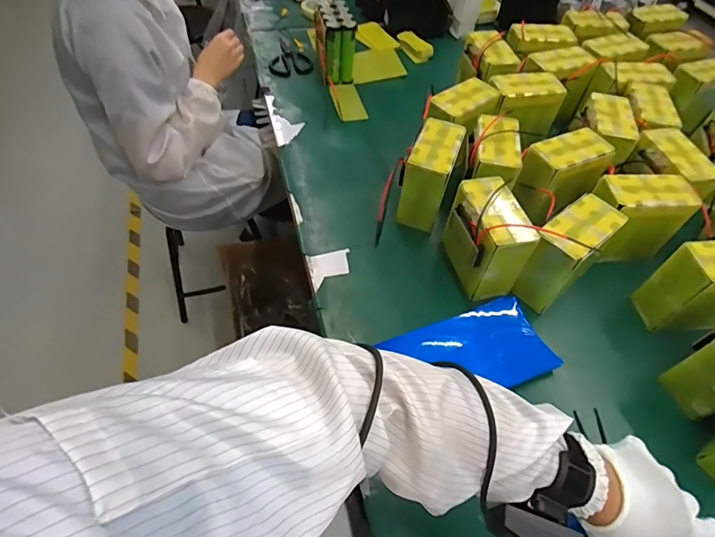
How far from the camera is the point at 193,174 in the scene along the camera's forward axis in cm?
99.2

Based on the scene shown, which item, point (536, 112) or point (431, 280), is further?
point (536, 112)

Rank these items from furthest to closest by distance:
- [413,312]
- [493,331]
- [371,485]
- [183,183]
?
1. [183,183]
2. [413,312]
3. [493,331]
4. [371,485]

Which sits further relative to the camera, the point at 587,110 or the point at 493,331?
the point at 587,110

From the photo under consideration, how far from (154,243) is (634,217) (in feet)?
4.751

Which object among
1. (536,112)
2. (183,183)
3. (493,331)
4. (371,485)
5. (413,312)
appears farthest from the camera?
(183,183)

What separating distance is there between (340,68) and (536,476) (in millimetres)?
957

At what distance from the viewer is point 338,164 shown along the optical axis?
0.913m

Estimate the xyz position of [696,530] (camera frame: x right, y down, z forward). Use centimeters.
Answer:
(29.5, 22.8, 37.6)

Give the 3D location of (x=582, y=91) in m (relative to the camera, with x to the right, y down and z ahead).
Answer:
(0.503, -0.395, 0.964)

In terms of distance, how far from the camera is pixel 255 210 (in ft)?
3.786

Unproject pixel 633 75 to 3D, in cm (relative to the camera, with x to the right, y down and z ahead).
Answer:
(57.0, -40.0, 89.3)

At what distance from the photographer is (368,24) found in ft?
3.928

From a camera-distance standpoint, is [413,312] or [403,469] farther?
[413,312]

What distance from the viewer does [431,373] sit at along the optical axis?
33.3cm

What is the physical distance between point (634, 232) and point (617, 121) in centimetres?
22.4

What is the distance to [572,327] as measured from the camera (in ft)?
2.536

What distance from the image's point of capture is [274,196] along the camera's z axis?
1.133 m

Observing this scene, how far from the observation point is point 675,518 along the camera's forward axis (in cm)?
36.8

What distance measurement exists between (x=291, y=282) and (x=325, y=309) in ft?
2.014

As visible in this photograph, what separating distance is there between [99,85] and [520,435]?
33.99 inches

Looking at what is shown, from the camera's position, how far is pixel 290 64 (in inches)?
43.99

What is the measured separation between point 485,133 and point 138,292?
51.30 inches
